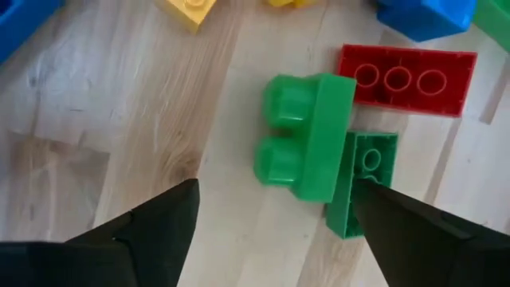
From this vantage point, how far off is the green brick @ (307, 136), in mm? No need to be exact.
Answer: 125
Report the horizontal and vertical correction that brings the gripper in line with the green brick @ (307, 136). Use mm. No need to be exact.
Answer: right 14, then up 17
